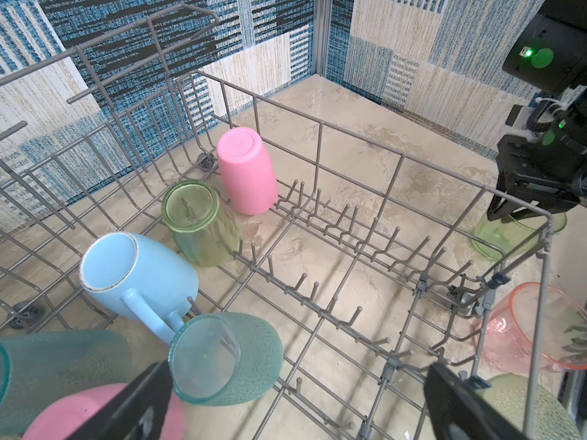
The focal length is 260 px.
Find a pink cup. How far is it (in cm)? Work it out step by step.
Location: (247, 173)
Edge pixels: (221, 177), (272, 164)
Size in the image = √((272 - 221)² + (177 - 164)²) = 53 px
Real size ≈ 6.8 cm
Depth = focal length × real size / size in the image = 260 × 6.8 / 53 = 33.4 cm
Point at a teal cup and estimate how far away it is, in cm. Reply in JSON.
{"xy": [226, 348], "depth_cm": 19.0}
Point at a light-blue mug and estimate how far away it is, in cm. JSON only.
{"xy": [135, 275], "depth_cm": 24.1}
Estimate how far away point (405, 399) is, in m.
0.30
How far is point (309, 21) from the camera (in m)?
0.69
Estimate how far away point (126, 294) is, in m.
0.24
